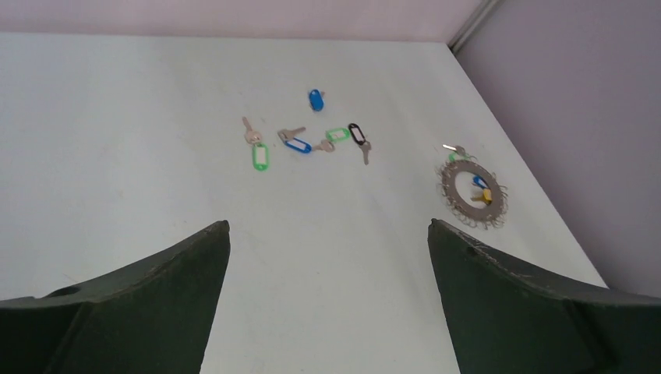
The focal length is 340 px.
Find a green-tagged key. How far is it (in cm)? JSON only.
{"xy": [260, 149], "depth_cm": 53.3}
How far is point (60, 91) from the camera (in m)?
0.462
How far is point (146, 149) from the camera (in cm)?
46.9
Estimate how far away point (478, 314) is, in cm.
9.9
